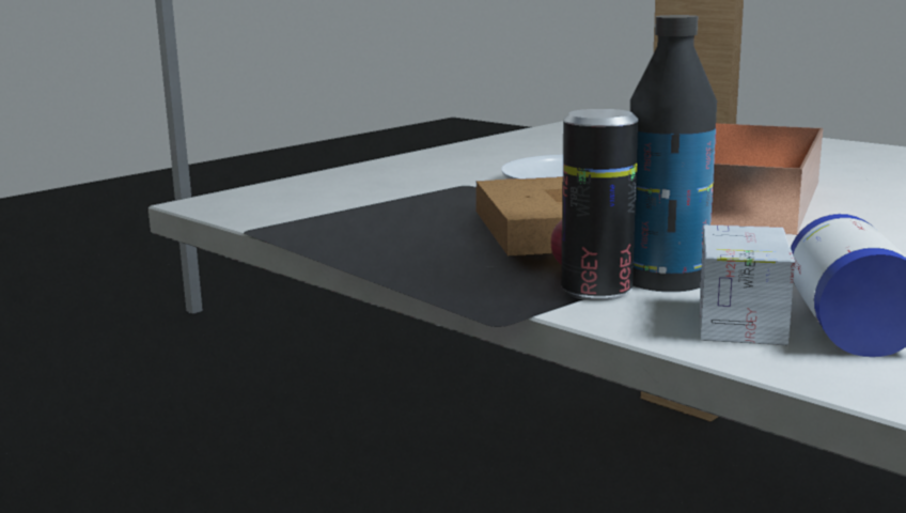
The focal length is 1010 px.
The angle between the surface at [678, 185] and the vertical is 0°.
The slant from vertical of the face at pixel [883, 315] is 0°.
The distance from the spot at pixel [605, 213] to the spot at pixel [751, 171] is 24.6cm.
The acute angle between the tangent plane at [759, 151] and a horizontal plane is 90°.
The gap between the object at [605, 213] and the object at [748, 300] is 4.9cm.
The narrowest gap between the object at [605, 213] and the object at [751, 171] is 18.6cm.
